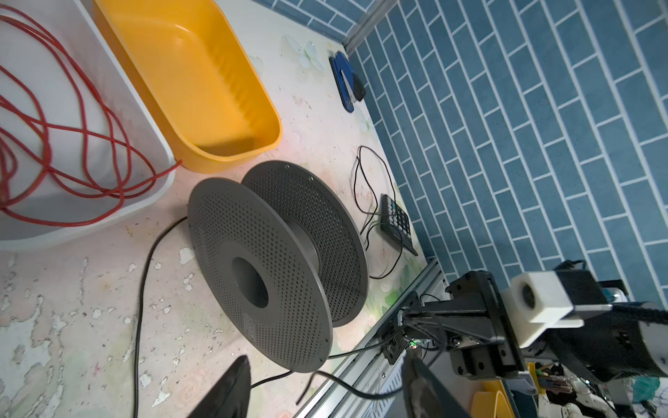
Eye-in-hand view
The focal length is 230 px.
Q: To get rid of the part of the white bin near (52,201) with a single half-width crop, which side should I cut away, left or right?
A: left
Q: Imagine arms parked at each side of the frame. Which arm, left or right, would need to stretch less to reach the white bin near (52,201)?
A: left
